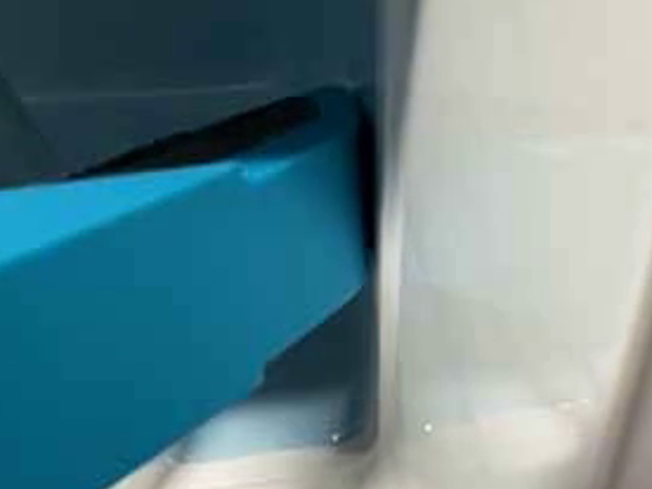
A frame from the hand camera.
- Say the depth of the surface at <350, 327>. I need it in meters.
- Maybe 0.203 m.
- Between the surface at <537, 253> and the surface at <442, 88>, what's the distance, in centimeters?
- approx 3.3 cm
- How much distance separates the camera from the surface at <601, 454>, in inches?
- 3.2 in, roughly.
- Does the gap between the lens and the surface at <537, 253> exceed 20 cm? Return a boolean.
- False
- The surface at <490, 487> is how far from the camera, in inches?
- I'd estimate 4.5 in.
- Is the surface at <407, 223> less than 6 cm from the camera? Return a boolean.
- False
